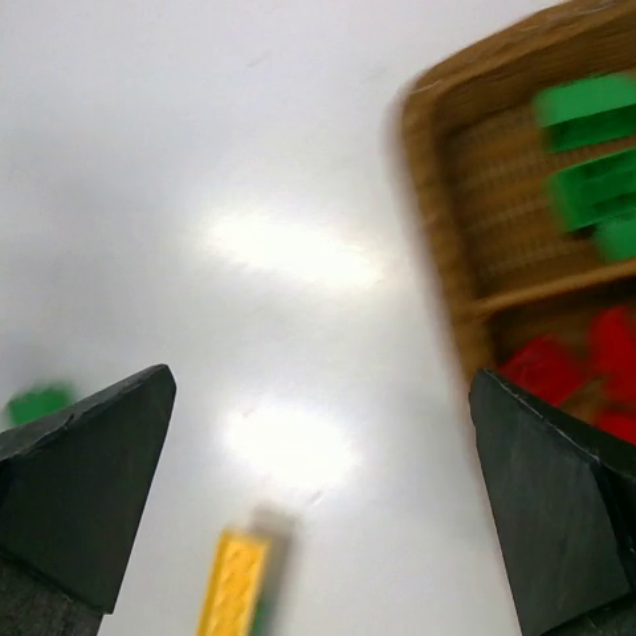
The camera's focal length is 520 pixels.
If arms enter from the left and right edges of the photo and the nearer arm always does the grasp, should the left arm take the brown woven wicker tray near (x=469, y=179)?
no
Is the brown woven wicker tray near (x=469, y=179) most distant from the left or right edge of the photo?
left
